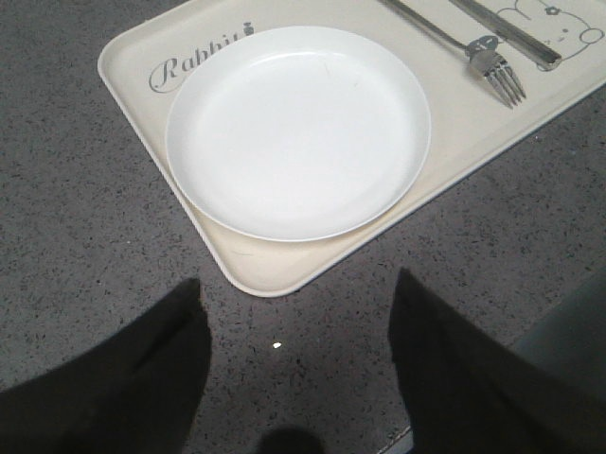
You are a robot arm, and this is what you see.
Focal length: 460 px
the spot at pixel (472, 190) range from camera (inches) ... 12.1
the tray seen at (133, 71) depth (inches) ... 14.9
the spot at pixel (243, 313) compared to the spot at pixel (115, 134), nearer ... spot at pixel (243, 313)
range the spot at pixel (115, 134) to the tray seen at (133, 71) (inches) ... 2.5
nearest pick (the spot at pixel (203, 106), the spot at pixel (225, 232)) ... spot at pixel (225, 232)
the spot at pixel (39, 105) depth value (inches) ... 14.6
